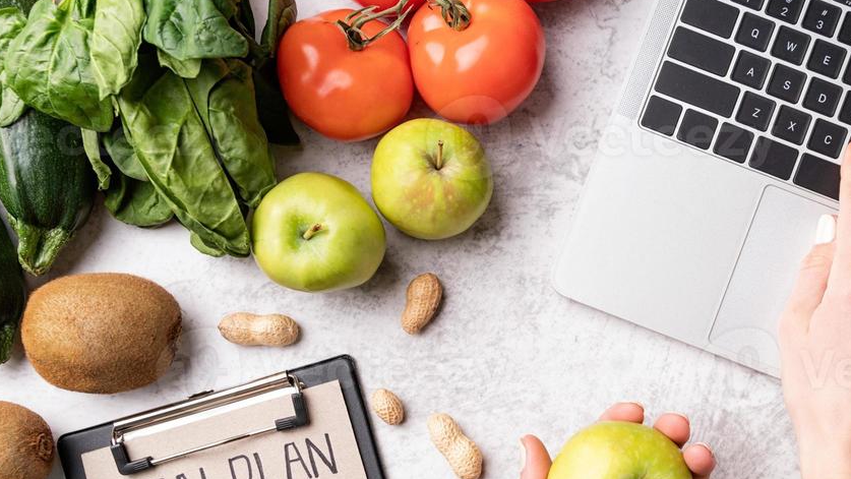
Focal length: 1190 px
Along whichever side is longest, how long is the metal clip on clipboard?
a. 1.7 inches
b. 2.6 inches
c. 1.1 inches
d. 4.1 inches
d. 4.1 inches
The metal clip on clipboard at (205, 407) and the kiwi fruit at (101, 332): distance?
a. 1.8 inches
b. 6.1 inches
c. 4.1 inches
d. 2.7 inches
d. 2.7 inches
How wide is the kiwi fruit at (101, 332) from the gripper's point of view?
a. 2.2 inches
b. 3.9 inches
a. 2.2 inches
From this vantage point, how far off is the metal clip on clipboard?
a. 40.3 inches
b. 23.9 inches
b. 23.9 inches
